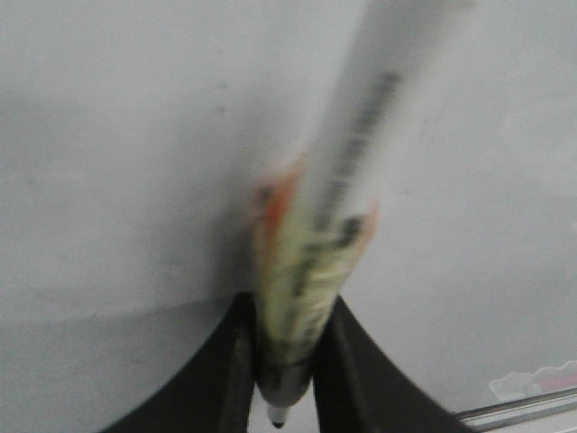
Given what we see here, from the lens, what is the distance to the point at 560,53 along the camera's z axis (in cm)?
9.9

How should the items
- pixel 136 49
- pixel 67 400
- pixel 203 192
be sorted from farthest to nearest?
1. pixel 67 400
2. pixel 203 192
3. pixel 136 49

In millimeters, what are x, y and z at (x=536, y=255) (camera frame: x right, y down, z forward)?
(82, 19, 149)

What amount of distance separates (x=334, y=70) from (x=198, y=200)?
0.126ft

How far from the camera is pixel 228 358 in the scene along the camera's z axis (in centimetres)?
8.1

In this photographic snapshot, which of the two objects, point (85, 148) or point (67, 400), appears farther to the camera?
point (67, 400)

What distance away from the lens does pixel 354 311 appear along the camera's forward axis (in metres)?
0.137

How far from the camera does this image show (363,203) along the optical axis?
88 millimetres

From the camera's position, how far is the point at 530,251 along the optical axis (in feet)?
0.479

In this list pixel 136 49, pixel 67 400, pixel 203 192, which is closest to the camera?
pixel 136 49

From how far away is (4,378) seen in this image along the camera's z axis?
0.111 meters

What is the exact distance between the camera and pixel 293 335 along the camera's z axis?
9.3cm

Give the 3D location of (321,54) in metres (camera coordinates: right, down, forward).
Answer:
(0.006, -0.027, 0.082)

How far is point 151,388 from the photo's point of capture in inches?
5.16

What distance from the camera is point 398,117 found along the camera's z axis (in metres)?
0.088

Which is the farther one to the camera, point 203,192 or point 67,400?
point 67,400

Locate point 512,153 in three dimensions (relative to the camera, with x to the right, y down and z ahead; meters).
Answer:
(0.057, -0.011, 0.114)

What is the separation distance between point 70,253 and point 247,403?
4.7 cm

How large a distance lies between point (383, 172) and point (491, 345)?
0.121 meters

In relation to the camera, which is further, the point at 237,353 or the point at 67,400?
the point at 67,400

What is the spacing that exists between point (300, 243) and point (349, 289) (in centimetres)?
5.3

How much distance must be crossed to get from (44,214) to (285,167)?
0.048 metres

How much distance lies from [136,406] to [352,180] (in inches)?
4.05
